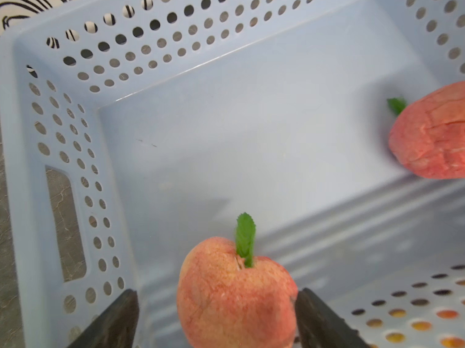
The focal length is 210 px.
Hey, is the leaf at (x=243, y=252) more than 70 mm away from the gripper's fingertips if you measure in a straight line?

No

in the photo, does the basket at (x=212, y=105) have to go down or up to get to the leaf at (x=243, y=252)?

down

Answer farther or closer: relative to the camera, which way must the leaf at (x=243, y=252) move to reach the basket at (x=212, y=105)?

farther

